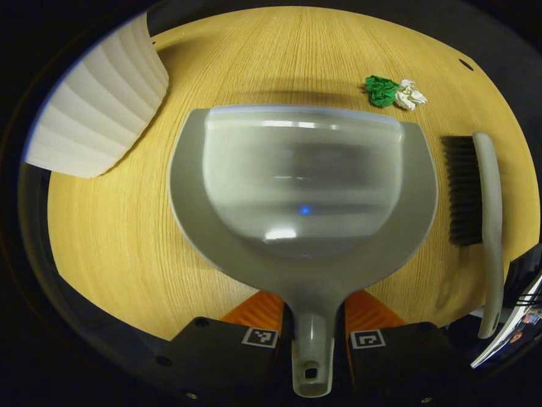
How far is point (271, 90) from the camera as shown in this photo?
0.571 feet

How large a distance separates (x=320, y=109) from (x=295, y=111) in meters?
0.021

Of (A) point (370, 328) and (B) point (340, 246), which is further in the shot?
(B) point (340, 246)

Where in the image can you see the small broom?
[485, 191]

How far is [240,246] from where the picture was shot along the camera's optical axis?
14.6 centimetres

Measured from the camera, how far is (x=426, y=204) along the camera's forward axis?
4.45 inches

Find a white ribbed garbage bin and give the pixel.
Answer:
[99, 106]

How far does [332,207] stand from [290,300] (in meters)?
0.087

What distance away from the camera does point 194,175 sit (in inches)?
5.98

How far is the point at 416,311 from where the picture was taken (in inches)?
5.76

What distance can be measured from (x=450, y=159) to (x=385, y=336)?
0.754 ft

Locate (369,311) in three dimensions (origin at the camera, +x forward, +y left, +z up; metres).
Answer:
(0.083, -0.051, -0.070)

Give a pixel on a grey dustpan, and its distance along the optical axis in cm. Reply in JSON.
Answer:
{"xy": [305, 179], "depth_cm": 15.5}

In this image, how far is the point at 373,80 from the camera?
5.86 inches

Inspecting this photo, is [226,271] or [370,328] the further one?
[226,271]

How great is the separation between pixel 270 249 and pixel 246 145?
0.099m

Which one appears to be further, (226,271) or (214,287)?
(214,287)

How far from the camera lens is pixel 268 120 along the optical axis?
15.3cm

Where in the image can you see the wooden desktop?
(124,246)

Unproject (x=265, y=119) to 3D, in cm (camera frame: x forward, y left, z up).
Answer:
(15.3, 0.7, 8.1)

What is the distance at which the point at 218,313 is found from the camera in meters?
0.166
